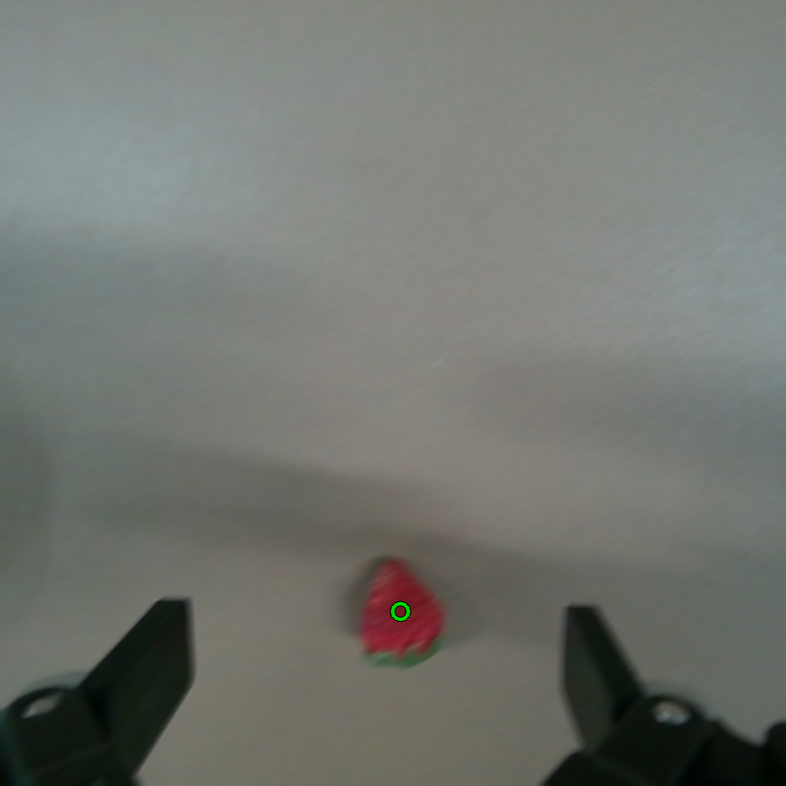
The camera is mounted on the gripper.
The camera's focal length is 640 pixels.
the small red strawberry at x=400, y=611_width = 3.1 centimeters
